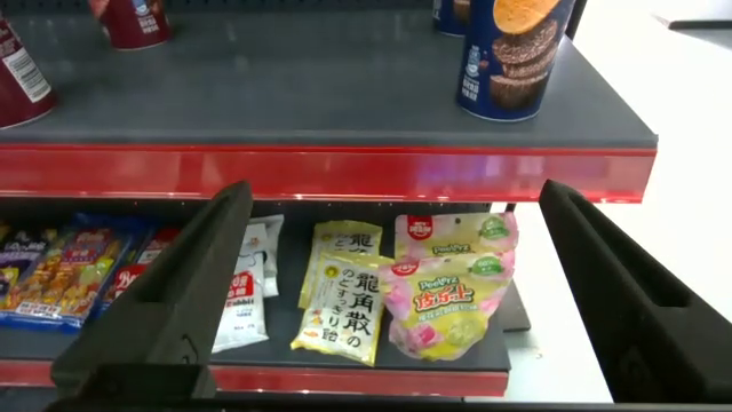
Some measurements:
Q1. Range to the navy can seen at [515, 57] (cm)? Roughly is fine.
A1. 25 cm

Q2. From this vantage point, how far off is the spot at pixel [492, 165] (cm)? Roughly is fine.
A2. 27 cm

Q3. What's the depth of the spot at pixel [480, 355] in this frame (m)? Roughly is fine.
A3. 0.60 m

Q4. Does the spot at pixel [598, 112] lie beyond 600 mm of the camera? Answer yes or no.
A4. no

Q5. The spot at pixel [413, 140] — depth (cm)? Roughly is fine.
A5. 26 cm

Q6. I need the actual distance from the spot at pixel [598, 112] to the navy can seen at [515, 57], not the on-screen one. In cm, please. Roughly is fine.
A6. 10 cm

